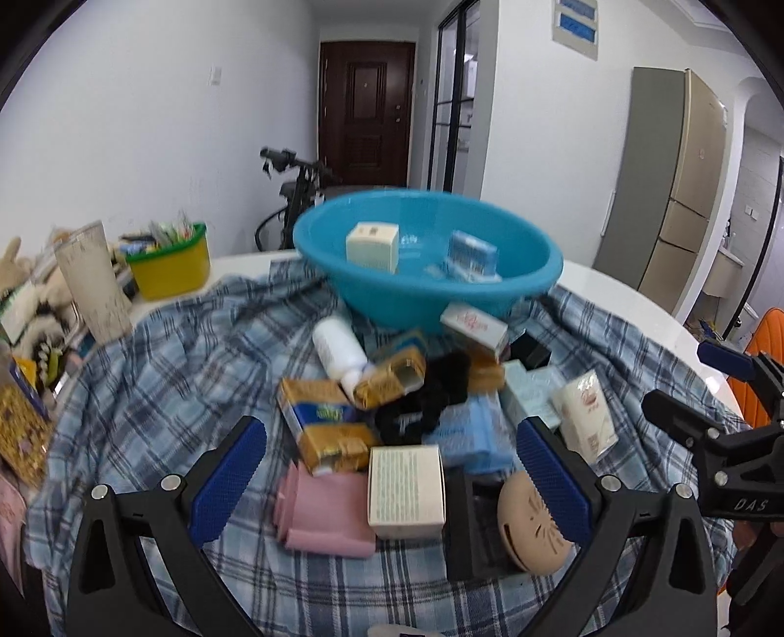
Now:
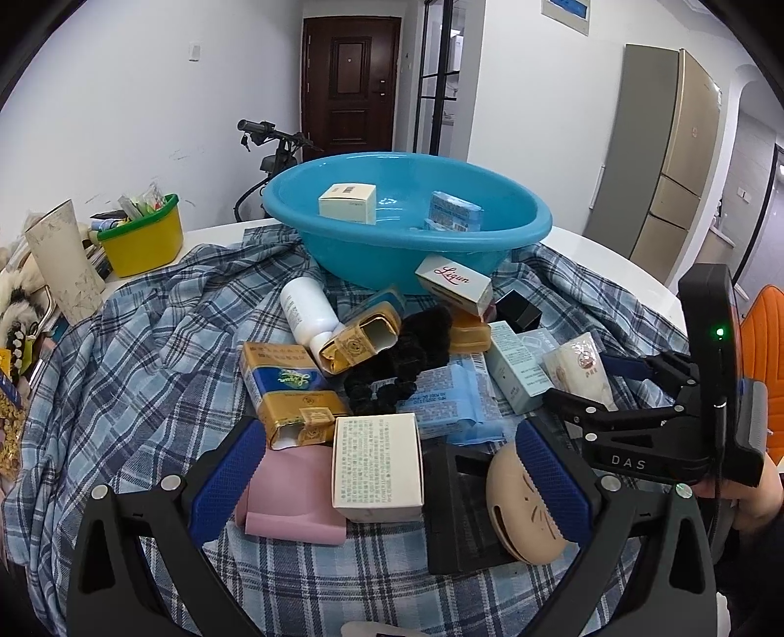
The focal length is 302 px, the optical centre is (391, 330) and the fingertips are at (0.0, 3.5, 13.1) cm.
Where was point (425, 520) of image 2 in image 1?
[444, 537]
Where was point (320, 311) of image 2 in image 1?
[351, 351]
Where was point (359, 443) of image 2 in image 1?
[391, 470]
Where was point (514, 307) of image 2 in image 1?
[526, 346]
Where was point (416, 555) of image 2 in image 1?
[435, 567]
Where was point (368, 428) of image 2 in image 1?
[399, 457]
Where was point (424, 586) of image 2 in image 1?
[441, 594]
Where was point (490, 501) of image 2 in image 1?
[501, 520]
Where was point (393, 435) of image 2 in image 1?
[420, 463]
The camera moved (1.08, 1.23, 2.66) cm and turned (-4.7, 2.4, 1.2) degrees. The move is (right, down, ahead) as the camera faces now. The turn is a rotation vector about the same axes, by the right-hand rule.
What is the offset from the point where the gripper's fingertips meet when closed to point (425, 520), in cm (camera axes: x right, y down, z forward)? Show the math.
In image 1: (444, 537)
Lens distortion: too large to triangulate
Depth by eye ≈ 12.3 cm
Right of the camera ≈ 1.6 cm
Down from the camera ≈ 9.1 cm
Offset = (right, down, depth) - fingertips = (1.6, 9.1, 12.3) - (0.0, 3.5, 13.1) = (1.6, 5.6, -0.8) cm
If I closed now, would that point be between the fingertips? no
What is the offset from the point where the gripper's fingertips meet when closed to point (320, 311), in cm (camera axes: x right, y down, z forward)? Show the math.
In image 1: (351, 351)
Lens distortion: too large to triangulate
Depth by eye ≈ 23.8 cm
Right of the camera = (x - centre x) * depth / focal length = (320 - 391) * 23.8 / 302 = -5.6 cm
Down from the camera = (y - centre y) * depth / focal length = (311 - 330) * 23.8 / 302 = -1.5 cm
Offset = (right, down, depth) - fingertips = (-5.6, -1.5, 23.8) - (0.0, 3.5, 13.1) = (-5.6, -5.0, 10.7) cm
If I closed now, would that point be between the fingertips? no
